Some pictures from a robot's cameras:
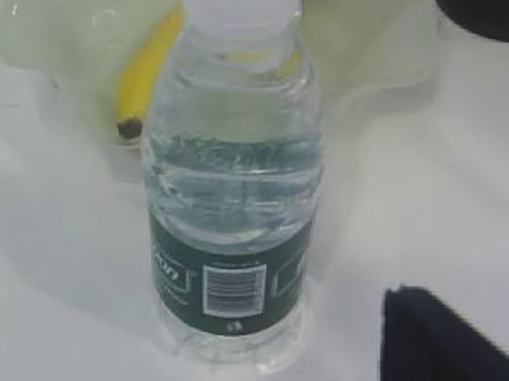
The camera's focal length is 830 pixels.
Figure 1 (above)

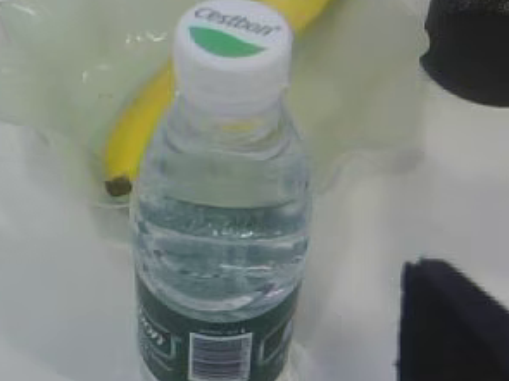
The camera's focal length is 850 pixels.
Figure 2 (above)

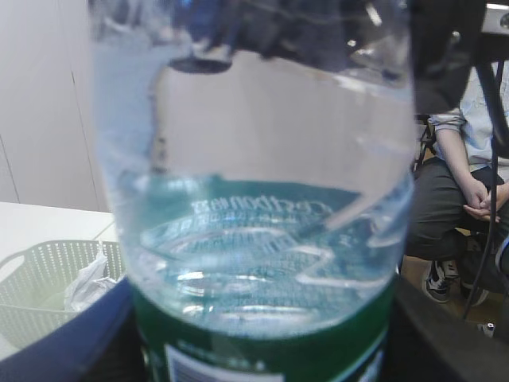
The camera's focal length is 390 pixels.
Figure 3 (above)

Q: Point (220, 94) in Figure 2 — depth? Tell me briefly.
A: It's 224 mm away.
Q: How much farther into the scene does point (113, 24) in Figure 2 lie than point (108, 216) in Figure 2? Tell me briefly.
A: That's about 64 mm.
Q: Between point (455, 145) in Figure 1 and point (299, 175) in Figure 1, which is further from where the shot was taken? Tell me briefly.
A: It would be point (455, 145) in Figure 1.
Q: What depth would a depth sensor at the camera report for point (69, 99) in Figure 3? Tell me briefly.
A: Roughly 1463 mm.
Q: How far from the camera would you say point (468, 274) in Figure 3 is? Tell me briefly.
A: Depth: 1354 mm.
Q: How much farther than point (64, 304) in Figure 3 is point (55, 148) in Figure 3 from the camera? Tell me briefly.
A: 871 mm more distance.
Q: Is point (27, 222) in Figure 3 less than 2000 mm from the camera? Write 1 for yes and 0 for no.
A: 1
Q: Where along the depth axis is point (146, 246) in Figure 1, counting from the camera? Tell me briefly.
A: 366 mm or so.
